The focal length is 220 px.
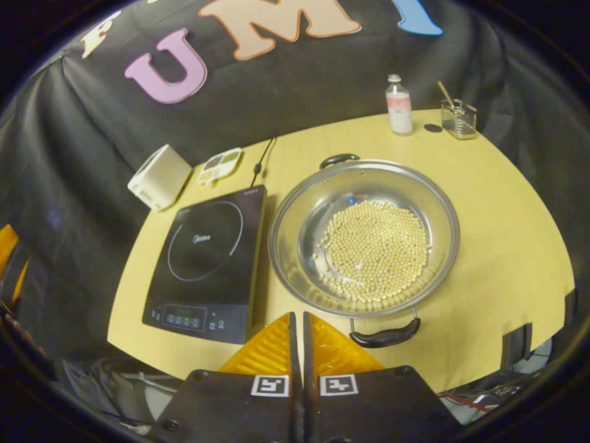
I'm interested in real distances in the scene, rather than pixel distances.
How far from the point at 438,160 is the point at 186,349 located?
716mm

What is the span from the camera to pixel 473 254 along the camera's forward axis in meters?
0.255

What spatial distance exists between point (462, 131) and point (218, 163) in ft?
2.540

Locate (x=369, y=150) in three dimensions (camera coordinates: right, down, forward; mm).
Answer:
(193, -212, 510)

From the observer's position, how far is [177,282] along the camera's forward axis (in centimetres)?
35.2

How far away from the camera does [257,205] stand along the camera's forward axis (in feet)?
1.343

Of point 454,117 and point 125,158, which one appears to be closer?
point 454,117

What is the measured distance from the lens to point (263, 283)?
13.83 inches

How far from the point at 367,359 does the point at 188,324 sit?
12.57 inches

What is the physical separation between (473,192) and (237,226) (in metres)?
0.482

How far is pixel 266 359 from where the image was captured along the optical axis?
8.1 centimetres

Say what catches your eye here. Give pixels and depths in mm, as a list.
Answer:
- small tray (220, 164): 676 mm

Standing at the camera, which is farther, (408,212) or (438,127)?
(438,127)

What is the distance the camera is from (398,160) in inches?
17.74

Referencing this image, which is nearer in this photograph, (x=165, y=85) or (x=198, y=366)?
(x=198, y=366)

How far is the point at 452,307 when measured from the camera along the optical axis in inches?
8.78

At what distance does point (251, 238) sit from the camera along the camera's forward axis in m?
0.361

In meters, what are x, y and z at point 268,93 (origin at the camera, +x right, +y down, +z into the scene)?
(-0.083, -0.455, 0.561)
